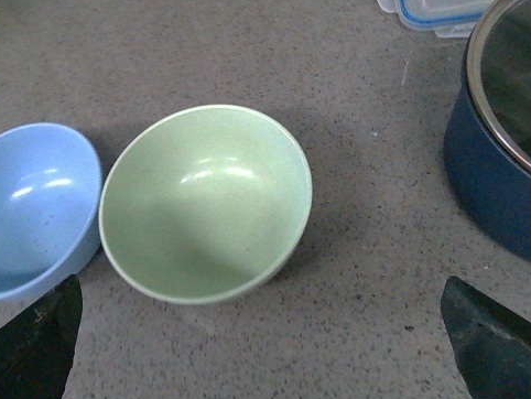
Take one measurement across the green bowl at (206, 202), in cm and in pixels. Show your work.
Actual size: about 12.7 cm
Edges: (100, 204), (311, 204)
Size in pixels = 311 - 100 = 211 px
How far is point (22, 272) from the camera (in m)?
0.315
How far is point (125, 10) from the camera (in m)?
0.461
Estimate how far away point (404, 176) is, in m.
0.298
